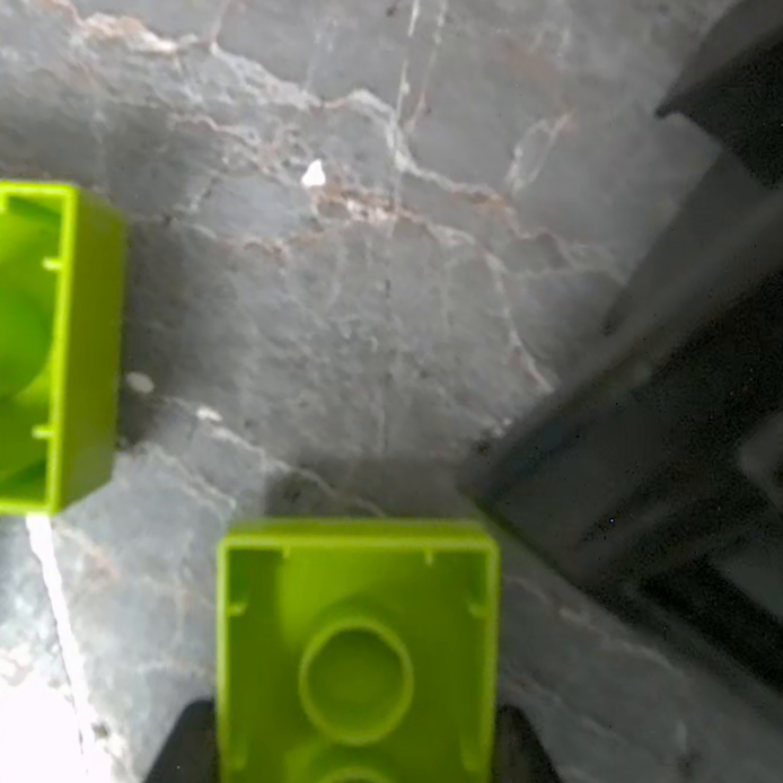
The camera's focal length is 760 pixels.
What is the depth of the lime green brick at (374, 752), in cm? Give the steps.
Actual size ≈ 2.9 cm
Edge pixels: (221, 751), (489, 754)
Size in pixels = √((489 − 221)² + (754 − 751)²) = 268 px
Distance = focal length × actual size ÷ size in pixels = 760 × 2.9 ÷ 268 = 8.2 cm
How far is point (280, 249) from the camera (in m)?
0.10
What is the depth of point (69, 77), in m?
0.10
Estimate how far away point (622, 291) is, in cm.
10.1
